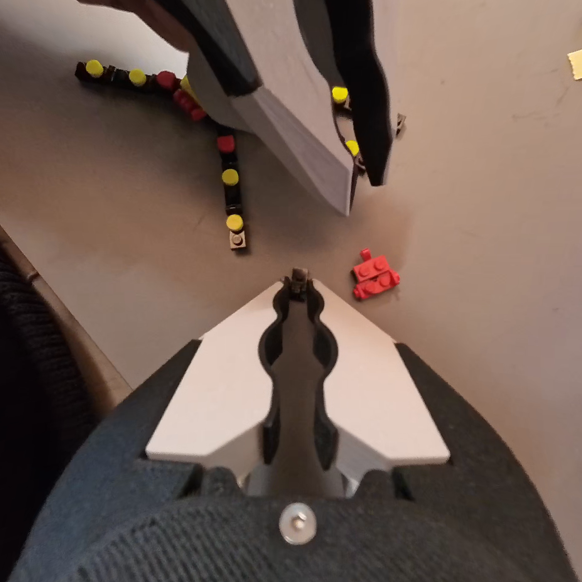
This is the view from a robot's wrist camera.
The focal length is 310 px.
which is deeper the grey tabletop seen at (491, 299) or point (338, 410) The grey tabletop seen at (491, 299)
